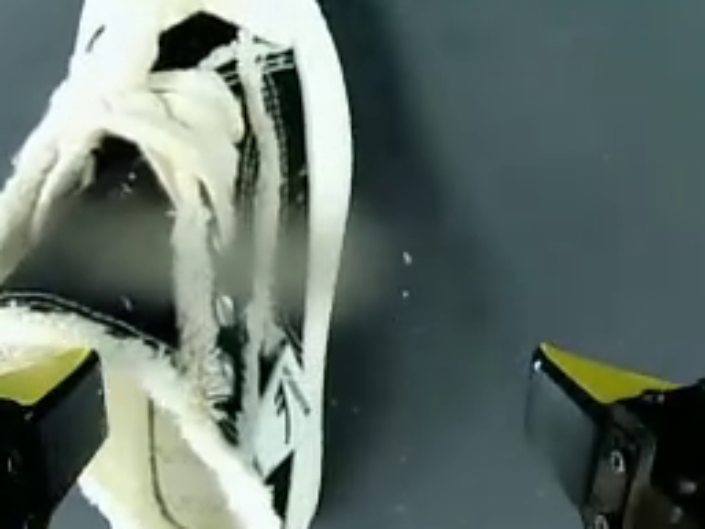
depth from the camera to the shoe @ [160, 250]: 5 in
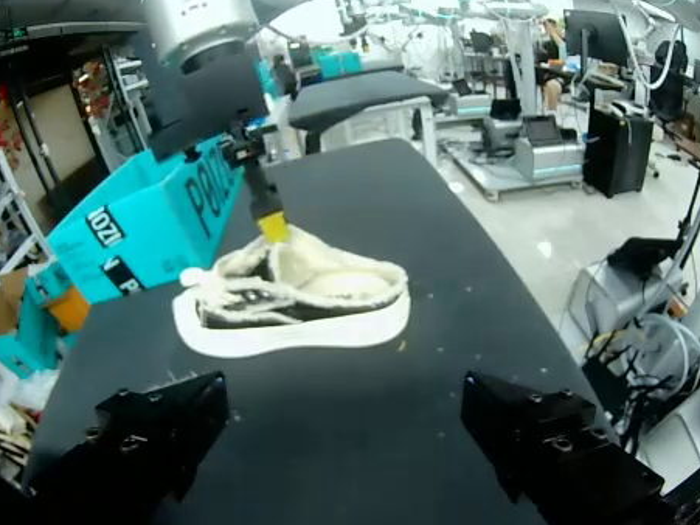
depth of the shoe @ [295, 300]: 11 in
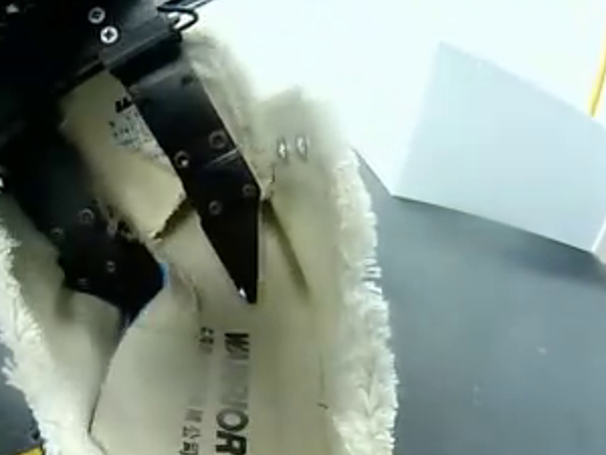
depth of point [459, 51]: 12 in
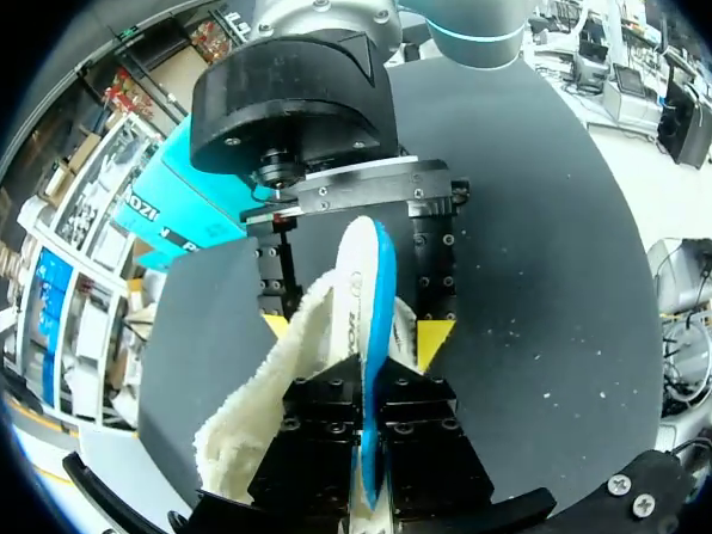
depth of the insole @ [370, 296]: 4 in
